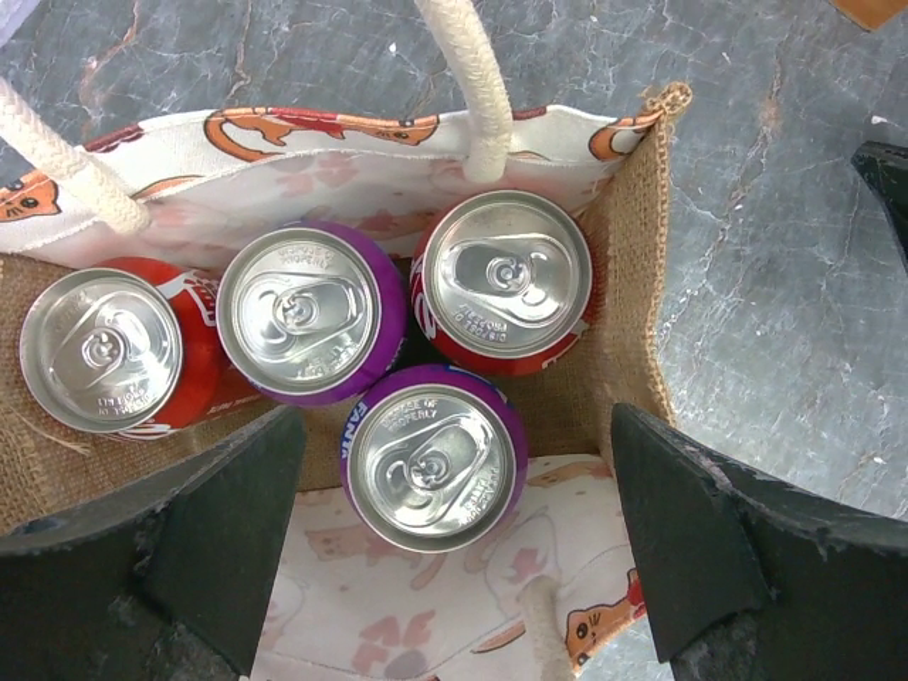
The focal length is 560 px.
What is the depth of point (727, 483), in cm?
8.8
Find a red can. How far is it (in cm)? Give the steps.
Position in the image: (121, 355)
Edges: (97, 265), (160, 435)
Size in the image = √((160 - 97)² + (435 - 265)²) = 181 px
Actual size ≈ 6.0 cm
Depth = focal length × actual size / size in the image = 560 × 6.0 / 181 = 18.6 cm
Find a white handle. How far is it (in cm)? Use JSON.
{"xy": [451, 20], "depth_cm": 10.4}
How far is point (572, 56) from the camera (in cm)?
28.9
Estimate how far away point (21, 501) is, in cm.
16.5
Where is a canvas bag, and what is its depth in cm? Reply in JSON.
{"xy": [180, 187], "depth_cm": 16.8}
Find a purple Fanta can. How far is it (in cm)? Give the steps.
Position in the image: (309, 297)
Edges: (248, 247), (378, 377)
Size in the image = √((378 - 248)² + (377 - 247)²) = 184 px
Actual size ≈ 6.0 cm
Depth = focal length × actual size / size in the image = 560 × 6.0 / 184 = 18.3 cm
